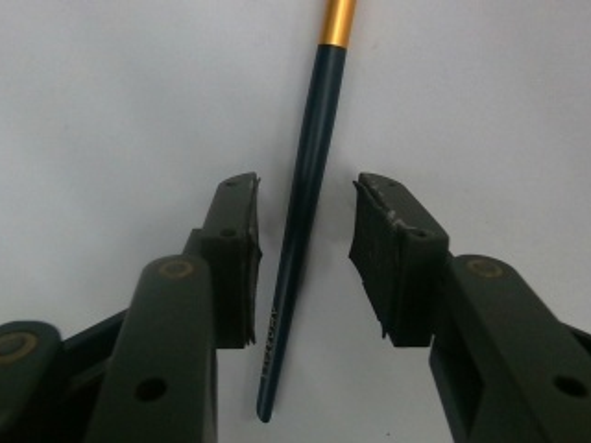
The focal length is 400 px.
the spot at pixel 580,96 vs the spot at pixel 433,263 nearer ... the spot at pixel 433,263
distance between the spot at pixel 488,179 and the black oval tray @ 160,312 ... not in view
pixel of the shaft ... 301,222
